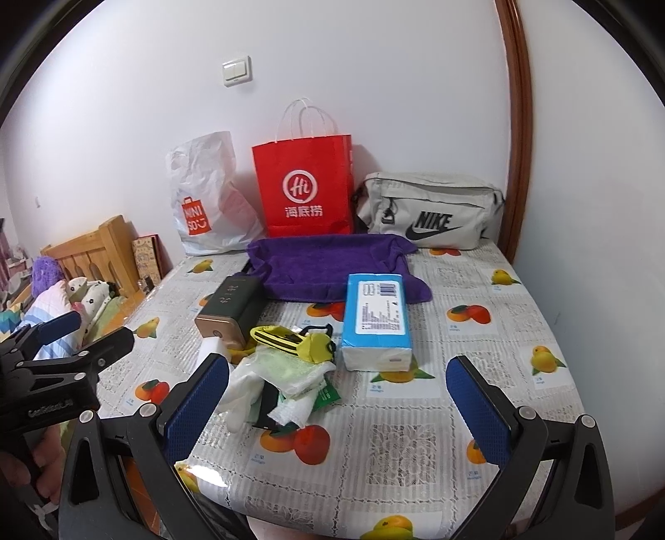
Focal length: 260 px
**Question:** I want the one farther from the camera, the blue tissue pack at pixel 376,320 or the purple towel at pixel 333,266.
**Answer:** purple towel

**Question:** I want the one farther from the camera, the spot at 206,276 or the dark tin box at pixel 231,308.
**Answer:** spot at 206,276

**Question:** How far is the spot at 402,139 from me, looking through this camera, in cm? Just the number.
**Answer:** 60.5

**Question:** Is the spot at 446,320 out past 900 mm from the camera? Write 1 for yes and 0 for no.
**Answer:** 0

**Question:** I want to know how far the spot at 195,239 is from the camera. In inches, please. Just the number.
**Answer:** 24.5

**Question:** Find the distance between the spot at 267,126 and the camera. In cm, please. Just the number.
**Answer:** 61.2

